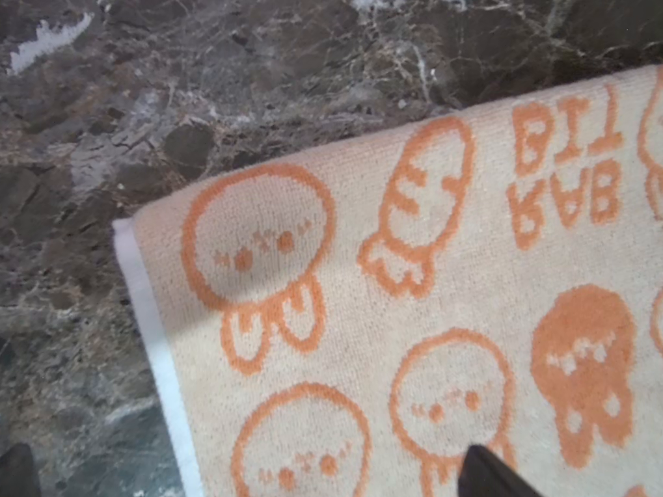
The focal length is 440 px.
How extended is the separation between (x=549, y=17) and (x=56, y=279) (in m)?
0.199

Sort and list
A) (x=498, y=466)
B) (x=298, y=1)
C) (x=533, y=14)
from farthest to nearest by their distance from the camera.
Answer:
(x=533, y=14) → (x=298, y=1) → (x=498, y=466)

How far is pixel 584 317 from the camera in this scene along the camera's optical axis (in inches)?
7.61

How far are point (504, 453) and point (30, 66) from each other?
0.209m

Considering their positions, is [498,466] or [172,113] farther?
[172,113]

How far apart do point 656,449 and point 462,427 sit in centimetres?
8.9

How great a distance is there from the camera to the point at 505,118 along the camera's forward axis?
0.163 metres

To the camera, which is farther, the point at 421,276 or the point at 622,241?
the point at 622,241

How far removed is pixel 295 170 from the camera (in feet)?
0.455

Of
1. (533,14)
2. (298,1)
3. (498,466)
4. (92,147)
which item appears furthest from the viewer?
(533,14)

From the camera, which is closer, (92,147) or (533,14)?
(92,147)

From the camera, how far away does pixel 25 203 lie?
0.390ft

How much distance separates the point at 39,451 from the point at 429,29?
0.189 meters

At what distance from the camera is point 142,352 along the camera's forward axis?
137 millimetres

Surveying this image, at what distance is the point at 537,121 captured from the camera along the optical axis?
168mm

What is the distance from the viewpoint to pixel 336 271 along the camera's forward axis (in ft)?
0.495

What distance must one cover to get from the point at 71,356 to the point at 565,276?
180 mm

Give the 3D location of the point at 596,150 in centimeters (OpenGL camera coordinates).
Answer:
(9.4, 3.4, -18.1)

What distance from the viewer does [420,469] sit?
0.174 meters

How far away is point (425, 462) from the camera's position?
0.574ft

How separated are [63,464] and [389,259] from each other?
12.5 centimetres

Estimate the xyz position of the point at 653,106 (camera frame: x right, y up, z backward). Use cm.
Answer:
(11.5, 5.0, -18.7)

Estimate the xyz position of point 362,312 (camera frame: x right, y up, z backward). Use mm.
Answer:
(9, -20, -158)
